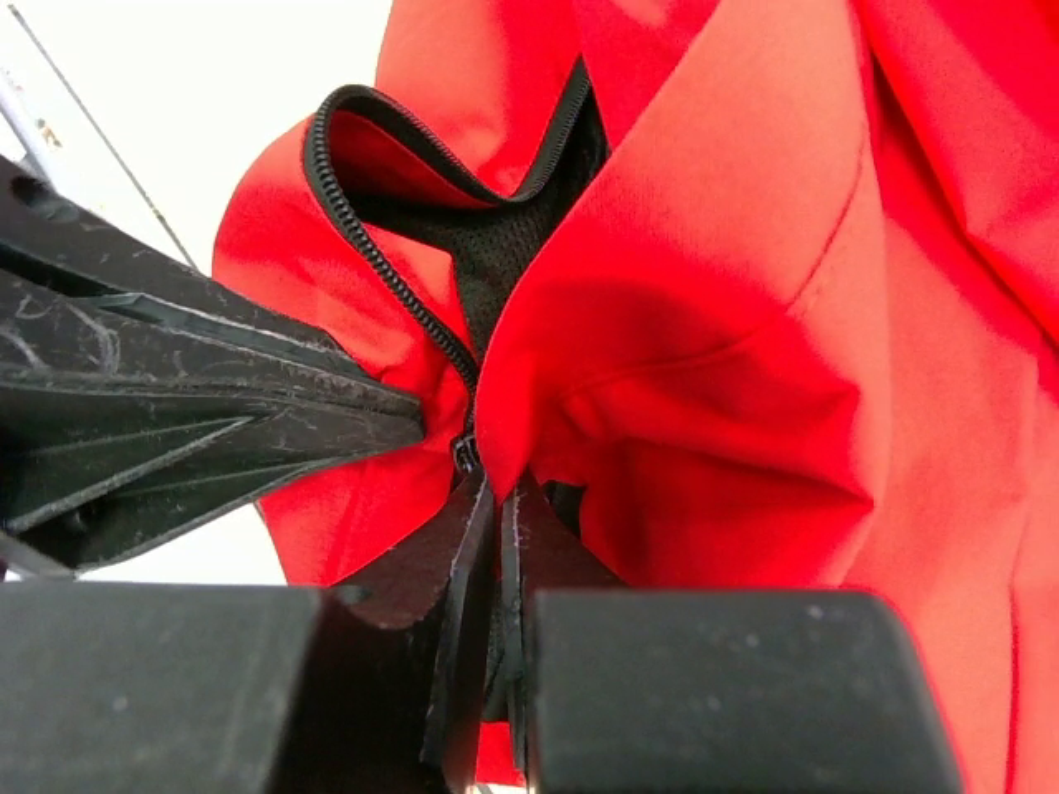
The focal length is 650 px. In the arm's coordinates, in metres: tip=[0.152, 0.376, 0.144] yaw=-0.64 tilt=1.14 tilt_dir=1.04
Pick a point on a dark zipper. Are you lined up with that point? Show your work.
Dark zipper: pixel (361, 100)
Where the gripper would land if it went straight down: (502, 478)
Error right in the image ≈ -0.026 m
Error up in the image ≈ 0.082 m
Image right, in the arm's axes = (cos(yaw), sin(yaw)) = (cos(-0.64), sin(-0.64)) = (0.802, -0.597)
Image up, in the arm's axes = (-sin(yaw), cos(yaw)) = (0.597, 0.802)
Move = error right · image right + error up · image up = -0.026 · (0.802, -0.597) + 0.082 · (0.597, 0.802) = (0.028, 0.081) m
New position = tip + move = (0.152, 0.376) + (0.028, 0.081) = (0.180, 0.457) m
Distance to move = √(0.028² + 0.081²) = 0.086 m
Lined up (within 0.02 m)? 0.086 ≥ 0.02, so no
